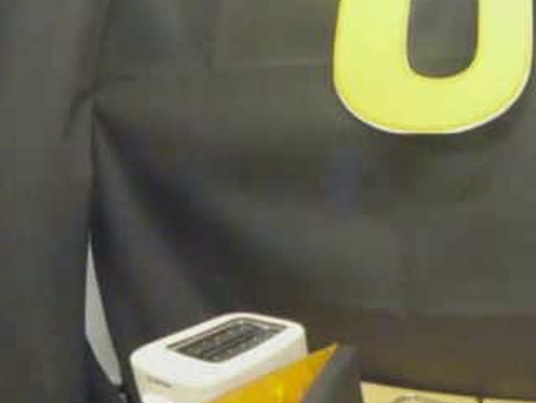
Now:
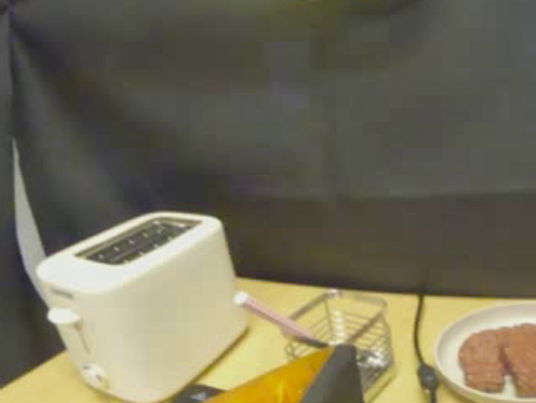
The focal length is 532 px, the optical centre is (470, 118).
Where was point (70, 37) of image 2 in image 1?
[153, 133]
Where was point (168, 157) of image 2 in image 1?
[249, 260]
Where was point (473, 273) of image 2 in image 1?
[533, 382]
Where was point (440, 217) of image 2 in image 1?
[505, 333]
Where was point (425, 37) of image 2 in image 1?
[502, 172]
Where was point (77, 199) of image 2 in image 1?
[153, 287]
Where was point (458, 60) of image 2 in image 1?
[532, 195]
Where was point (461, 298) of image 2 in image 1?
[521, 402]
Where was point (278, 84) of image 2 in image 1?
[361, 204]
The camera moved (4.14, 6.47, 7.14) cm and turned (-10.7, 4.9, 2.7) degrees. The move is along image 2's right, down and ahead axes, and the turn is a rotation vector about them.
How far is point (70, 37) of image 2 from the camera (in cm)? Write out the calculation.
Match in image 1: (153, 133)
Lens distortion: too large to triangulate
Estimated depth ≈ 73.9 cm
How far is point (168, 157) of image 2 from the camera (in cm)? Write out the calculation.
Match in image 1: (249, 260)
Lens distortion: too large to triangulate
Estimated depth ≈ 75.3 cm
